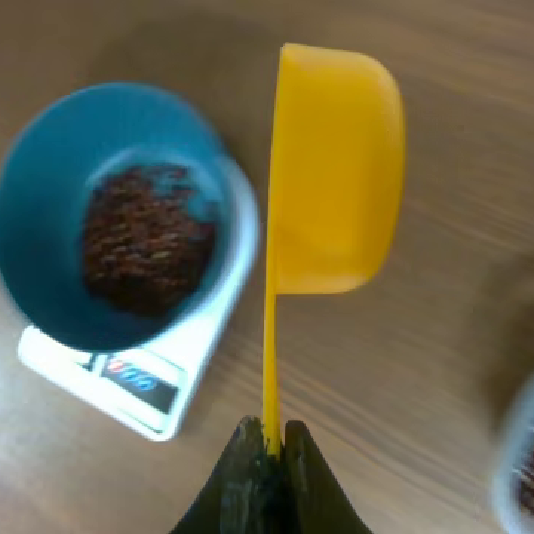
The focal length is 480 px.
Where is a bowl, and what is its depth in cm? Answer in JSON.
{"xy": [120, 125], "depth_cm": 33.4}
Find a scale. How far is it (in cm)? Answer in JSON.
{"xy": [137, 383], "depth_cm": 37.2}
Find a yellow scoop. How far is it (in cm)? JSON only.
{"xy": [337, 153], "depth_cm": 10.5}
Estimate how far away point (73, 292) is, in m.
0.35
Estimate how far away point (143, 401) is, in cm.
37.1
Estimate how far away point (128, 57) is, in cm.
42.6
